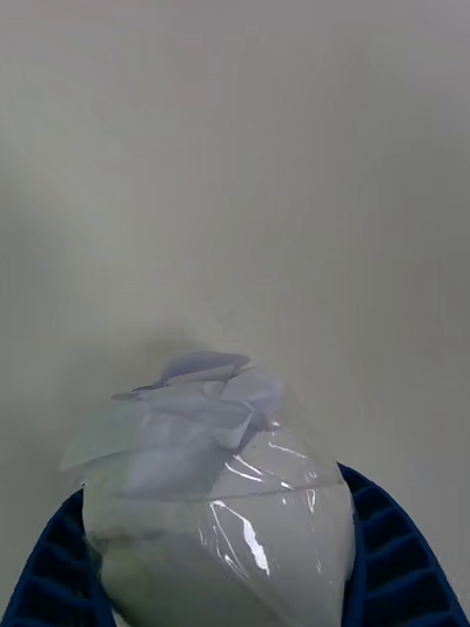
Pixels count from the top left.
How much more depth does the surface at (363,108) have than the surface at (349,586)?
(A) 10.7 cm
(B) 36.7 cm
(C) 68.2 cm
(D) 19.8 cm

(A) 10.7 cm

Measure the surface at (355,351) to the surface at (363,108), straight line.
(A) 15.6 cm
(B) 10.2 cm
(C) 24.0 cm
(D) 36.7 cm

(B) 10.2 cm

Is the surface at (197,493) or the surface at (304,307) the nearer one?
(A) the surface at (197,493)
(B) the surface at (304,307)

(A) the surface at (197,493)

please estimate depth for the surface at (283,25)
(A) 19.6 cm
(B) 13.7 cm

(A) 19.6 cm

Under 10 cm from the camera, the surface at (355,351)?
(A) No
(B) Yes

(A) No

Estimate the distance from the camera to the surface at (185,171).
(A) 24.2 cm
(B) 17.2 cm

(B) 17.2 cm

